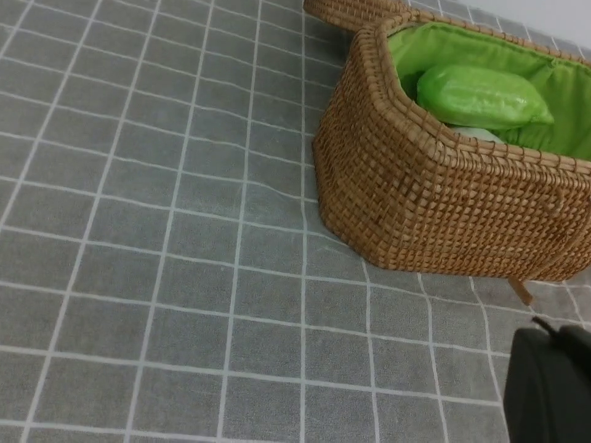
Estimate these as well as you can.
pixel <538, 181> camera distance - 0.371 m
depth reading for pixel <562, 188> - 0.377 m
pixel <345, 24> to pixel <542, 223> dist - 0.252 m
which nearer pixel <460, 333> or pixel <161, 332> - pixel <161, 332>
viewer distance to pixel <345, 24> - 0.510 m
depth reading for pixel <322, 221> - 0.451 m
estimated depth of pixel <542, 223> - 0.400 m
